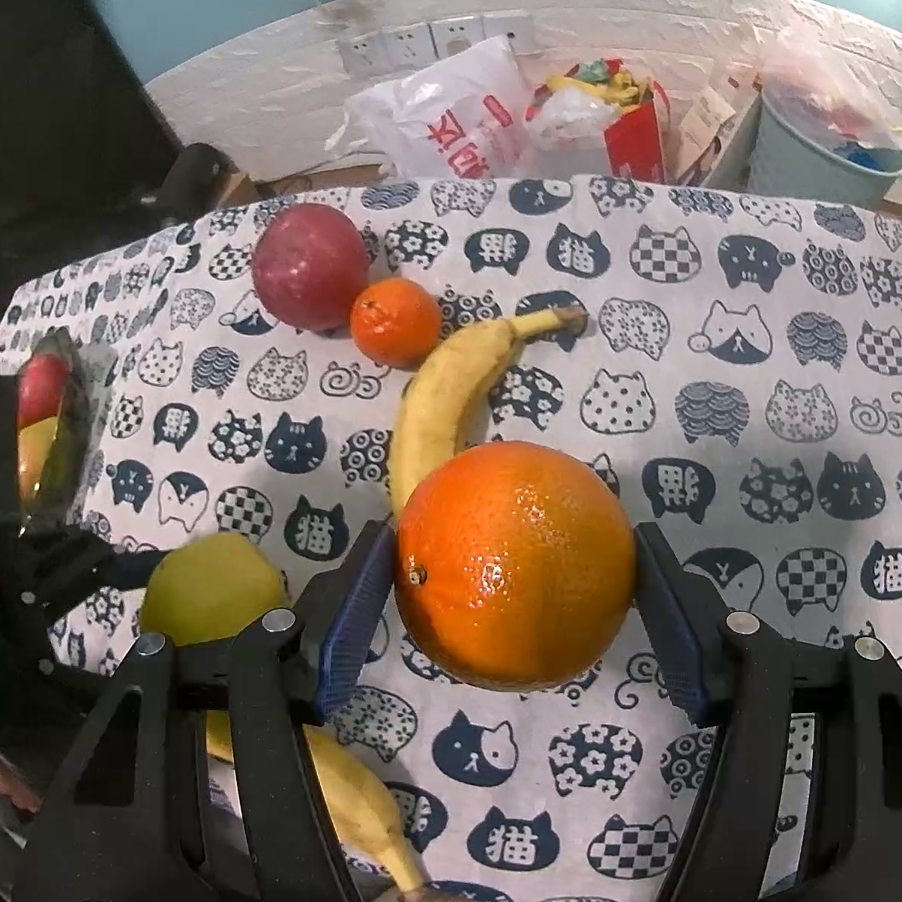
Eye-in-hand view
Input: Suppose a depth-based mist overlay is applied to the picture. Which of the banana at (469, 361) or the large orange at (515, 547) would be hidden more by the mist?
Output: the banana
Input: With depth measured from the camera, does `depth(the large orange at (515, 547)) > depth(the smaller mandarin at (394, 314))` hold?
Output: no
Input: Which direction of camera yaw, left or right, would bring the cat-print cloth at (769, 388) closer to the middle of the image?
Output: right
